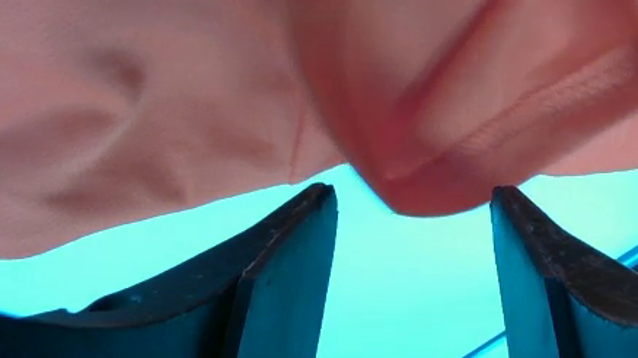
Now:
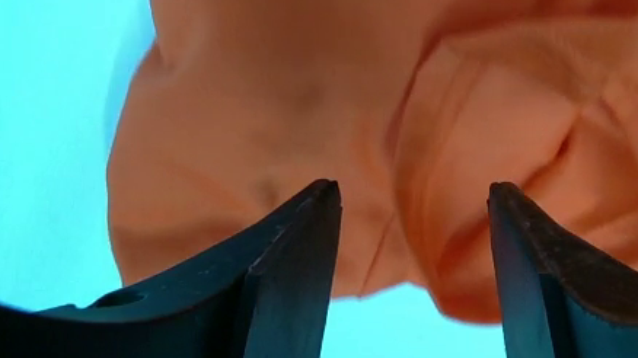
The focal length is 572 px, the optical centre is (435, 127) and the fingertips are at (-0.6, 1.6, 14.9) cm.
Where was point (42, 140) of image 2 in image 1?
out of view
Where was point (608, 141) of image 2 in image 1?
out of view
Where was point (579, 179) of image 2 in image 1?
[542, 7]
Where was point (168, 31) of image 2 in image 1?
out of view
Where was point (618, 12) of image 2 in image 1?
out of view
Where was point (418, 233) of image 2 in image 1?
[345, 111]
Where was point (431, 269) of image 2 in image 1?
[370, 154]
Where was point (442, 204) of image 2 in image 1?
[370, 69]
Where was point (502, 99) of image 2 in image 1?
out of view
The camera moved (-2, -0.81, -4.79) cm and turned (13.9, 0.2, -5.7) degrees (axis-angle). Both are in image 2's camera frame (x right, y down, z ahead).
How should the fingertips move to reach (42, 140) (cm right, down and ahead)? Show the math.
Match in image 1: out of view, so can't triangulate
Estimated depth ≈ 18.6 cm
Right of the camera = (x - centre x) * depth / focal length = (42 - 435) * 18.6 / 572 = -12.8 cm
Down from the camera = (y - centre y) * depth / focal length = (140 - 127) * 18.6 / 572 = 0.4 cm
Offset = (right, down, depth) - fingertips = (-12.8, 0.4, 18.6) - (-0.6, 1.6, 14.9) = (-12.2, -1.2, 3.7) cm
If I closed now, would that point be between the fingertips? no
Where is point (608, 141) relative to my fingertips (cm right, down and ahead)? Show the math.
Match in image 1: out of view, so can't triangulate
Estimated depth ≈ 17.8 cm
Right of the camera = (x - centre x) * depth / focal length = (608 - 435) * 17.8 / 572 = 5.4 cm
Down from the camera = (y - centre y) * depth / focal length = (141 - 127) * 17.8 / 572 = 0.4 cm
Offset = (right, down, depth) - fingertips = (5.4, 0.4, 17.8) - (-0.6, 1.6, 14.9) = (6.0, -1.2, 2.9) cm
If I closed now, would that point be between the fingertips? no
